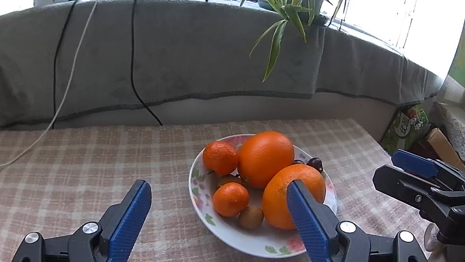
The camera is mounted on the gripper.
Would a 1.3 centimetres slot accommodate the small brown fruit widthwise? Write 1 for yes and 0 for no.
Answer: 0
Say the depth of the small brown fruit. A rough figure will do. Don't use digits.
Answer: twenty-one centimetres
